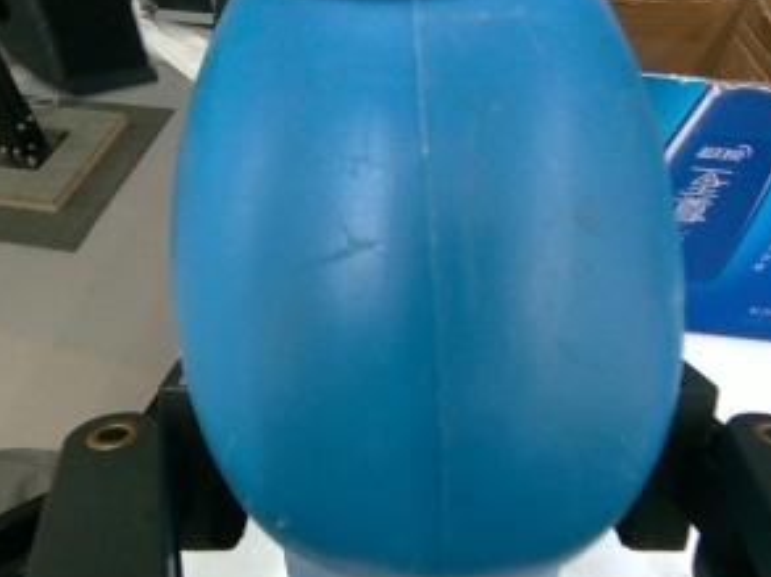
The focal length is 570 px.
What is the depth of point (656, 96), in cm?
24.0
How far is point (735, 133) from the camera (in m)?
0.247
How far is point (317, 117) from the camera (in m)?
0.057
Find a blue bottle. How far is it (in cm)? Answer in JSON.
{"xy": [424, 243], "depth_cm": 5.6}
